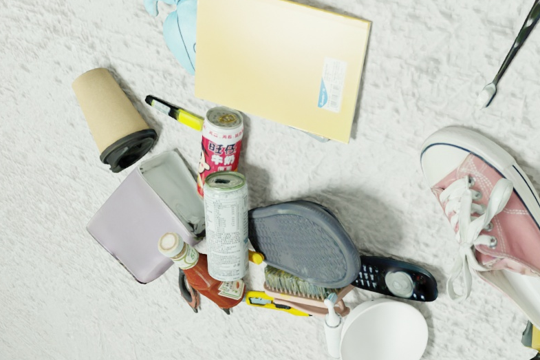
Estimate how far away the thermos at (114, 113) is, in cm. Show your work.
Edge pixels: (76, 77), (139, 160)
Physical size across the view ~ 15.6 cm
Size in the image = sqrt((139 - 76)**2 + (160 - 77)**2) = 104 px
Focal length ~ 630 px
Distance from the camera = focal length * physical size / size in the image = 630 * 15.6 / 104 = 94.5 cm
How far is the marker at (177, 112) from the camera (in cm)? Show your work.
Edge pixels: (145, 98), (202, 125)
Physical size across the view ~ 9.2 cm
Size in the image = sqrt((202 - 145)**2 + (125 - 98)**2) = 63 px
Distance from the camera = focal length * physical size / size in the image = 630 * 9.2 / 63 = 92.0 cm
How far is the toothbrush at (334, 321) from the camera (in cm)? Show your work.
Edge pixels: (332, 292), (334, 358)
Physical size across the view ~ 8.7 cm
Size in the image = sqrt((334 - 332)**2 + (358 - 292)**2) = 66 px
Distance from the camera = focal length * physical size / size in the image = 630 * 8.7 / 66 = 83.0 cm
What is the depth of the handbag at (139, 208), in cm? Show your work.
Edge pixels: (112, 256), (195, 174)
Physical size across the view ~ 18.3 cm
Size in the image = sqrt((195 - 112)**2 + (256 - 174)**2) = 117 px
Distance from the camera = focal length * physical size / size in the image = 630 * 18.3 / 117 = 98.5 cm
